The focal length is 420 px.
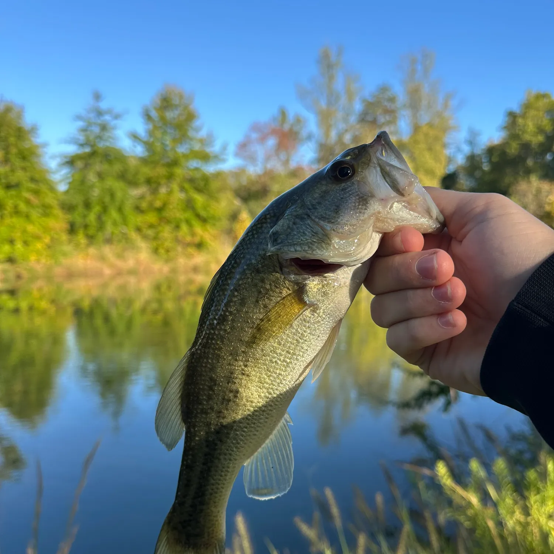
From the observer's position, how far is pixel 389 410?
6809 mm

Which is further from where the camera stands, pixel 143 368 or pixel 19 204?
pixel 19 204

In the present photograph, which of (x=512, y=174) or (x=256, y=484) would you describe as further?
(x=512, y=174)

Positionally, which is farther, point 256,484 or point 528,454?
point 528,454

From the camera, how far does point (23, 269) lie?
21.2 meters

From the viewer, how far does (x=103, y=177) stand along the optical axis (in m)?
24.9

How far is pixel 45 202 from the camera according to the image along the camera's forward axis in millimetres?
21875

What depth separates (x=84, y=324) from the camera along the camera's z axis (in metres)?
12.0

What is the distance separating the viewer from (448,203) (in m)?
1.95

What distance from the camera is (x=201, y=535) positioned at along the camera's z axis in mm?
1669

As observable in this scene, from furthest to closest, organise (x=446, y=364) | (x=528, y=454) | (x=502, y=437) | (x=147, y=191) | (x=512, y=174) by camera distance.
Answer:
(x=147, y=191), (x=512, y=174), (x=502, y=437), (x=528, y=454), (x=446, y=364)

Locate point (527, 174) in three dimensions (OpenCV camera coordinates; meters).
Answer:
(9.01, -3.69, 15.12)

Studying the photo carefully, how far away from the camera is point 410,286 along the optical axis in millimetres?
1776

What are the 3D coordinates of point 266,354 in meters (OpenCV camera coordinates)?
(-0.04, 0.30, 1.62)

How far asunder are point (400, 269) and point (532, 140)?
56.4ft

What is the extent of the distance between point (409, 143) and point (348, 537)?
14023 millimetres

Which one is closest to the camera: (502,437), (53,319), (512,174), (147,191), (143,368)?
(502,437)

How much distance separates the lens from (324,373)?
27.2 ft

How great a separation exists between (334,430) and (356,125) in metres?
10.6

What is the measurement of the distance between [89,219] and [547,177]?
22107 millimetres

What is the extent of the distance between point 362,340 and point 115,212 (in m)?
18.6

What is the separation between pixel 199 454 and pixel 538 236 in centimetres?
166

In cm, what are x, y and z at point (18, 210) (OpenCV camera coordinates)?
(-1297, -332, 2105)
